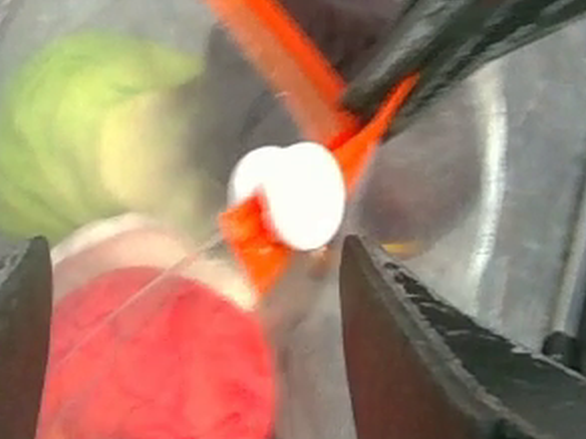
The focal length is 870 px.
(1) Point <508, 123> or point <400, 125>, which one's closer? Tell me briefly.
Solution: Looking at point <400, 125> and point <508, 123>, the camera sits closer to point <400, 125>.
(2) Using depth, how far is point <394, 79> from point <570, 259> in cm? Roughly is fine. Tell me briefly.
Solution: distance from point <394, 79> to point <570, 259> is roughly 37 centimetres
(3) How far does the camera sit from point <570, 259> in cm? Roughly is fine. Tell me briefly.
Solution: The range from the camera to point <570, 259> is 51 centimetres.
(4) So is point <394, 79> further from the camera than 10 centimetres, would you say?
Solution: Yep.
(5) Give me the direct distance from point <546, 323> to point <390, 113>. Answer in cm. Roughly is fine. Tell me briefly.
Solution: As the crow flies, point <546, 323> to point <390, 113> is 34 centimetres.
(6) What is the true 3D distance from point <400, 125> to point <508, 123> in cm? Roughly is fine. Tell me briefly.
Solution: From point <400, 125> to point <508, 123> it is 41 centimetres.
